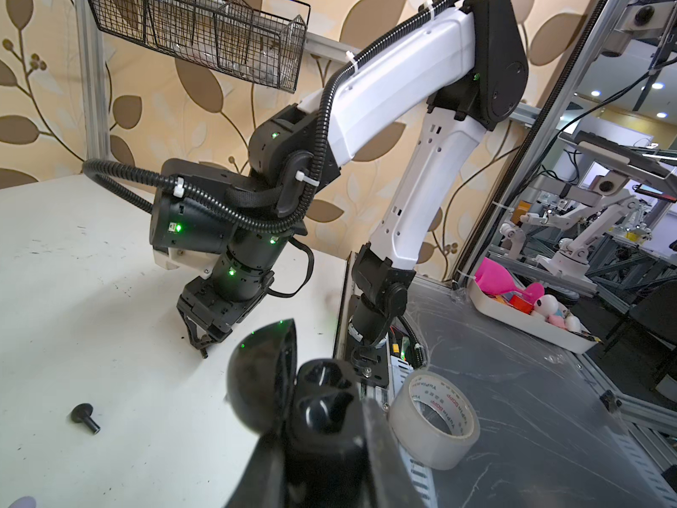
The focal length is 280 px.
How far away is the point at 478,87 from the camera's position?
0.308m

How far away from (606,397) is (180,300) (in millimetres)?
726

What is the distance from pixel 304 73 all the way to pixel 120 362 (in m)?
0.613

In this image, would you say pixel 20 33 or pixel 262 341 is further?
pixel 20 33

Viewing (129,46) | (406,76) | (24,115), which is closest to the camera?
(406,76)

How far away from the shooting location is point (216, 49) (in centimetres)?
50.9

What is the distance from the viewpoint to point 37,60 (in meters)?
0.556

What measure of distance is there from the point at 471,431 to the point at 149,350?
1.309 feet

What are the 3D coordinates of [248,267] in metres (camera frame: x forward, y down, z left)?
(0.283, 0.013, 0.092)

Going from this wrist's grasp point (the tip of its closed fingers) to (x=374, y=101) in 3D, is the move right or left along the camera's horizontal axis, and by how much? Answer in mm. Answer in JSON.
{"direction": "right", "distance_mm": 38}

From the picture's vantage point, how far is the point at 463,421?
363 millimetres

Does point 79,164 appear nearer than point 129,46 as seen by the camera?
No

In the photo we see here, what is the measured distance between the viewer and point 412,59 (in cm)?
26.5

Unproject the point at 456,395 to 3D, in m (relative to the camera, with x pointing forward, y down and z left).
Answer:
(0.380, 0.174, -0.154)

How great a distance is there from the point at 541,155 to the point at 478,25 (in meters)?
0.454

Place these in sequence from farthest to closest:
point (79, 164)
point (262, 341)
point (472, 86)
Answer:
point (79, 164)
point (472, 86)
point (262, 341)

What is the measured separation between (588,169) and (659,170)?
17.6cm

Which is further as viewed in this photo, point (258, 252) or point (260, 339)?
point (258, 252)

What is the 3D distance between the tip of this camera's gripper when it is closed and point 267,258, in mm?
203

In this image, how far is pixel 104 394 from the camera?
287 millimetres

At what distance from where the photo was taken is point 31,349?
0.300m

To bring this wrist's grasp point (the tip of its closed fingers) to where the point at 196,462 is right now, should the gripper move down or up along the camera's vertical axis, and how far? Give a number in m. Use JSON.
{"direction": "down", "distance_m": 0.134}

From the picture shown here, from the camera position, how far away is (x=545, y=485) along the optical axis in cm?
36.1

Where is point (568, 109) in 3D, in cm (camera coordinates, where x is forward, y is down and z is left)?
(59.8, -27.6, -46.6)

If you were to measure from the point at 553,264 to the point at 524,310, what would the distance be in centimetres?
54.4

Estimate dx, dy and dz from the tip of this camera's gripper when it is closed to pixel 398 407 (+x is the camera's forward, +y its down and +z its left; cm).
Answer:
(26.1, 12.7, -7.9)

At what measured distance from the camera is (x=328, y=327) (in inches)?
19.08
